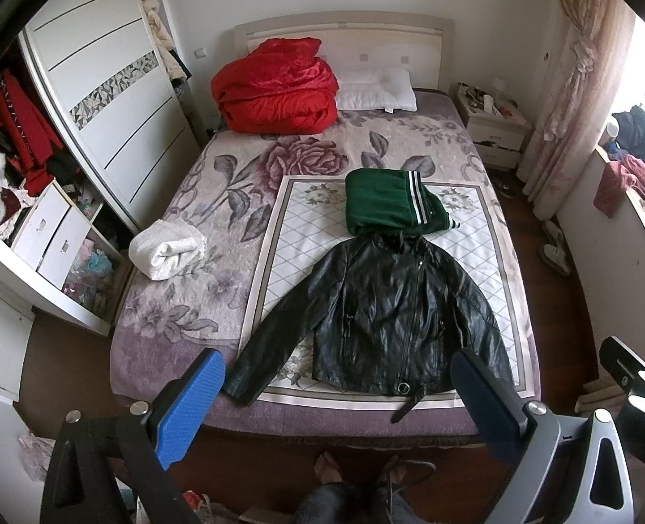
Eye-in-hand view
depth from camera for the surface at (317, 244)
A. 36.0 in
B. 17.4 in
A. 36.0 in
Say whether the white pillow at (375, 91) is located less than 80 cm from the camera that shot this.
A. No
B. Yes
A. No
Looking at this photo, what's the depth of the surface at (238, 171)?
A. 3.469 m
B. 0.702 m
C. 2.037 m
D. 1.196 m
D. 1.196 m
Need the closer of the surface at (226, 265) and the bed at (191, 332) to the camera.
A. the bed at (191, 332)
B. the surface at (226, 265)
A. the bed at (191, 332)
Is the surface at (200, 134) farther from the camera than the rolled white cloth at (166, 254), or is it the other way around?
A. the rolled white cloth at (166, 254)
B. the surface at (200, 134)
B. the surface at (200, 134)
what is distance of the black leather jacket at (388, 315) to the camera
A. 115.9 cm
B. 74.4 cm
B. 74.4 cm
